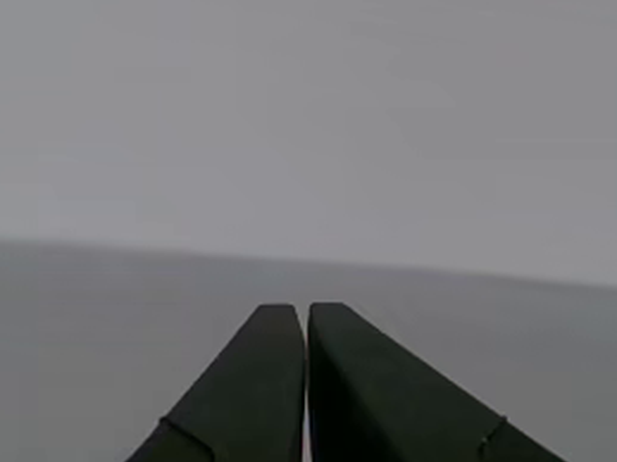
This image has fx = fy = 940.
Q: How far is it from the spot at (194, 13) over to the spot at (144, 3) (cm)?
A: About 2.7 cm.
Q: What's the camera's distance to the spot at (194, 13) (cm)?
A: About 49.1 cm.
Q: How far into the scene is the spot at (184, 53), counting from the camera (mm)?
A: About 501 mm.
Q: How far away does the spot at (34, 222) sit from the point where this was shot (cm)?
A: About 54.3 cm.
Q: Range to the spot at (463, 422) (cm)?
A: About 7.7 cm.
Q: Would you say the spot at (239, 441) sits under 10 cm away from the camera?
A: Yes.
